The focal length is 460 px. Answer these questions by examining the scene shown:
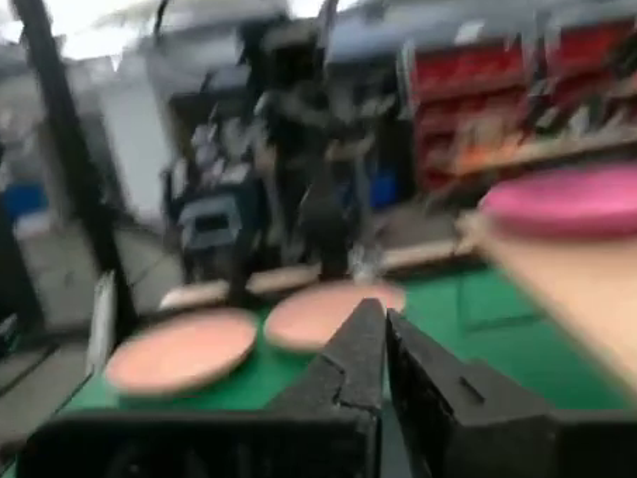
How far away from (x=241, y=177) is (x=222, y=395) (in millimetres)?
2222

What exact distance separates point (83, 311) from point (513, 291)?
3459 millimetres

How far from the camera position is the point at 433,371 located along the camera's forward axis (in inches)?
2.75

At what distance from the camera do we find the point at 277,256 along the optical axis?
114.19 inches

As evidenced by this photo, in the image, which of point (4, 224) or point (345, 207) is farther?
point (4, 224)

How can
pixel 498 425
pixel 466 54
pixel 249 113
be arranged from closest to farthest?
pixel 498 425 → pixel 249 113 → pixel 466 54

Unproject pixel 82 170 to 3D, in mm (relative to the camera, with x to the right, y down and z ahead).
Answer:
(-349, -101, 682)

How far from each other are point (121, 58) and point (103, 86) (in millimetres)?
365

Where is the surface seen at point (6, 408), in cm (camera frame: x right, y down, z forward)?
(-151.7, 82.4, 224.9)

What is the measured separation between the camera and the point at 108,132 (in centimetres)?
461.8

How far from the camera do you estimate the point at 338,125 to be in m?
0.415

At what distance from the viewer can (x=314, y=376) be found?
0.069 metres

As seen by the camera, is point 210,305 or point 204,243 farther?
point 204,243

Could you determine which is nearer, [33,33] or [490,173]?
[33,33]

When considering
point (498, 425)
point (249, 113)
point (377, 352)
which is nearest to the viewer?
point (498, 425)

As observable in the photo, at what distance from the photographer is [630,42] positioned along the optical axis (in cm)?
359.3

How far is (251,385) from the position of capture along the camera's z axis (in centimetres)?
51.1

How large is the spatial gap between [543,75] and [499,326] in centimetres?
400.7

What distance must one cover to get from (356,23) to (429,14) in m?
0.736

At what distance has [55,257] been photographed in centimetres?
430.7

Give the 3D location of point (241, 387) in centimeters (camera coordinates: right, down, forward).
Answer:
(-8.6, 16.6, 51.2)

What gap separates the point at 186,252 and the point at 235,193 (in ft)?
6.387

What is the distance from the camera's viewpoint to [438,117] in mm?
3904
